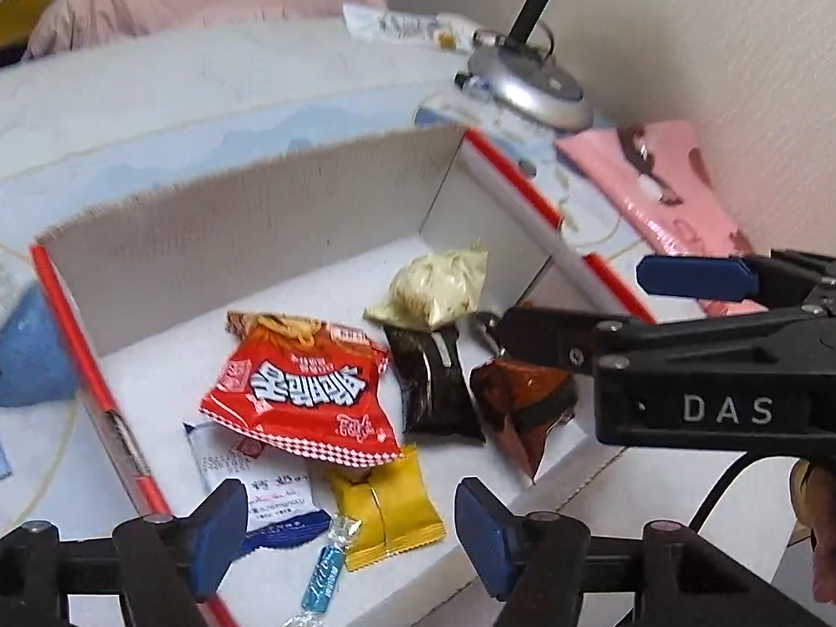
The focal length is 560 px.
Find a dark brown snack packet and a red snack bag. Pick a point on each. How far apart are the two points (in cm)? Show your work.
Dark brown snack packet: pixel (521, 401), depth ≈ 29.8 cm
Red snack bag: pixel (298, 387), depth ≈ 28.0 cm
Gap across the image ≈ 12.1 cm
Depth gap = 29.8 − 28.0 = 1.8 cm
Straight-line distance = √(gap across the image² + depth gap²) = √(12.1² + 1.8²) = 12.2 cm
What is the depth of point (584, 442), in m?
0.355
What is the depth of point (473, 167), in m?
0.353
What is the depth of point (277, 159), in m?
0.274
